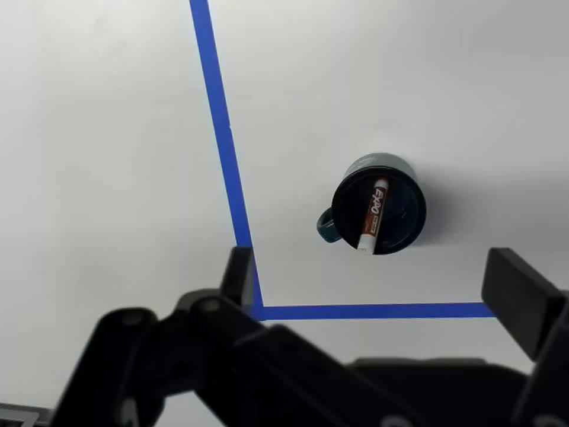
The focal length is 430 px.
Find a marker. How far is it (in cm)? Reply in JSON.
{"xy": [366, 245], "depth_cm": 47.7}
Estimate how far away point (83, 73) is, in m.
0.59
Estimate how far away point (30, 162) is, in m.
0.66
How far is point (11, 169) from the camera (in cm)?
66.8
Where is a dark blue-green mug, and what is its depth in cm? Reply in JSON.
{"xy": [342, 218], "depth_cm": 49.2}
